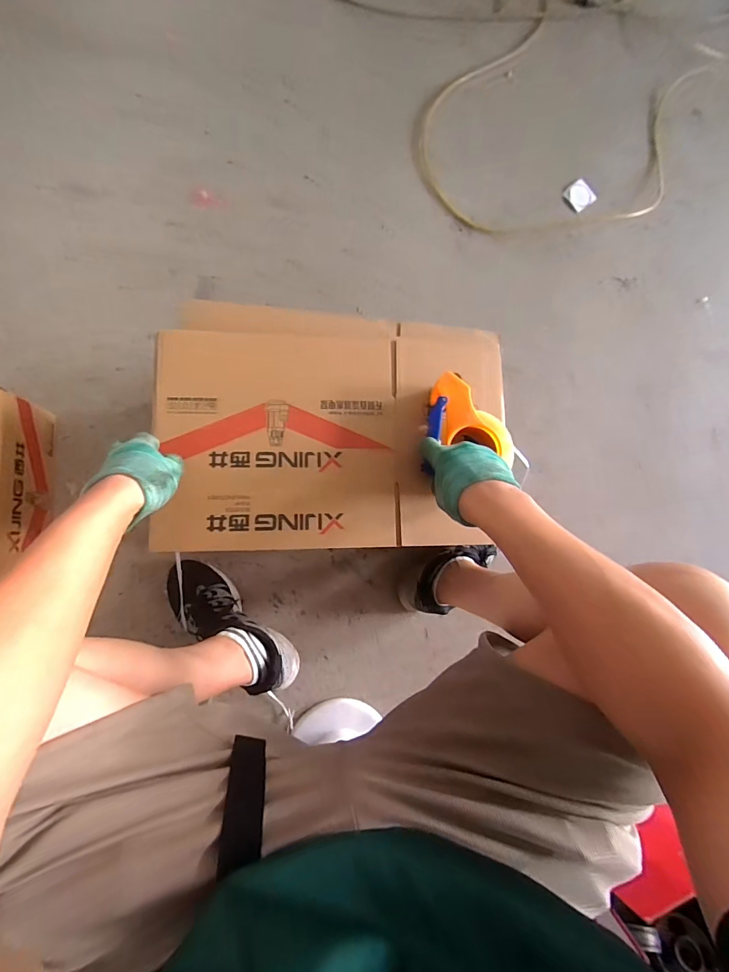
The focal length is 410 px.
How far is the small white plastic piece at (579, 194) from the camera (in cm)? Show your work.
Edges: (569, 184), (588, 207)
Real size ≈ 7.1 cm
Apparent size = √((588 − 569)² + (207 − 184)²) = 30 px
Distance = focal length × real size / apparent size = 410 × 7.1 / 30 = 97.0 cm
